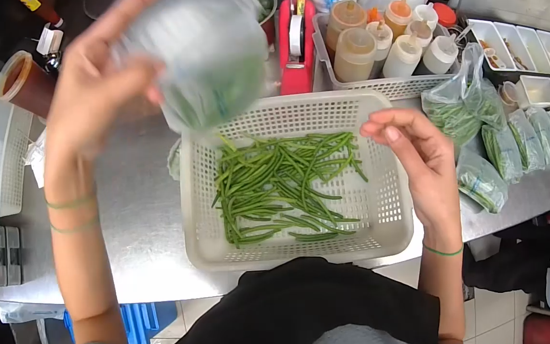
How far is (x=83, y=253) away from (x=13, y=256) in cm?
65.0

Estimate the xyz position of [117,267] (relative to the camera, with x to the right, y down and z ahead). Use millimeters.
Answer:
(-335, 198, 542)

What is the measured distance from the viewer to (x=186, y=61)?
0.232 metres

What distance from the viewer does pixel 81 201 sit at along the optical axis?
0.207 metres

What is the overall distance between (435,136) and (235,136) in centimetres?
37.6

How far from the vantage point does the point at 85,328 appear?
0.800 feet

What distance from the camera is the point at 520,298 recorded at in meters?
1.219

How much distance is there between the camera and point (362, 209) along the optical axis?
51.8 centimetres

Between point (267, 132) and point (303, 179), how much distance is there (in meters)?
0.111

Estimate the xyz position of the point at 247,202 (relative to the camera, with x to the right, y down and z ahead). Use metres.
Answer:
(-0.050, 0.055, 0.532)

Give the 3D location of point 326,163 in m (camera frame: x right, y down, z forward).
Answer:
(0.094, -0.015, 0.541)

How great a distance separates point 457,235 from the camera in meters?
0.251

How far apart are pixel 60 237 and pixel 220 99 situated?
20.1 centimetres

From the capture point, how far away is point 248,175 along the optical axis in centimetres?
52.7

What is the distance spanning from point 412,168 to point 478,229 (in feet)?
1.329

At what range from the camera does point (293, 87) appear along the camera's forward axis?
1.749 ft

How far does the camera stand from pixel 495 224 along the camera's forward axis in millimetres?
498
